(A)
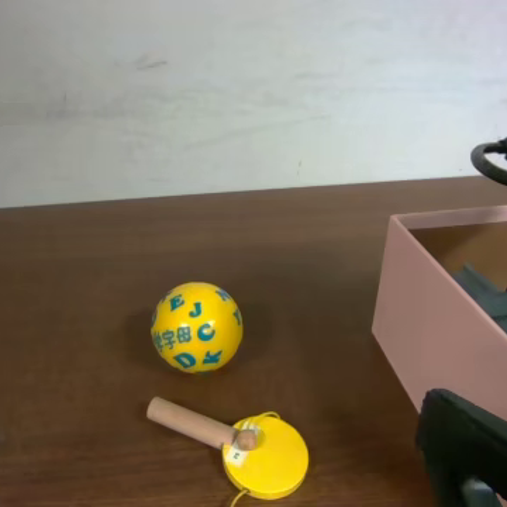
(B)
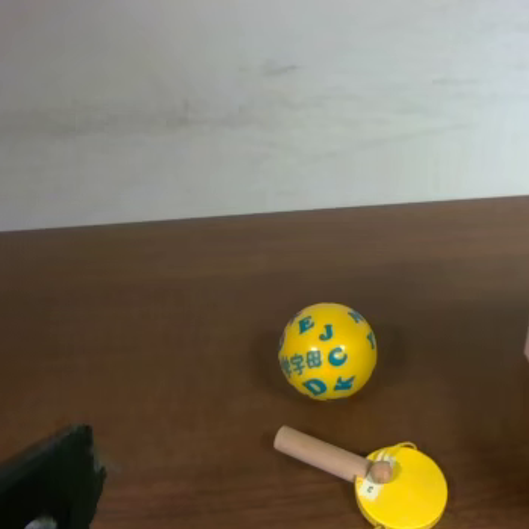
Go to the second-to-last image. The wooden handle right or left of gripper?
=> left
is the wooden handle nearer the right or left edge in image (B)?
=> right
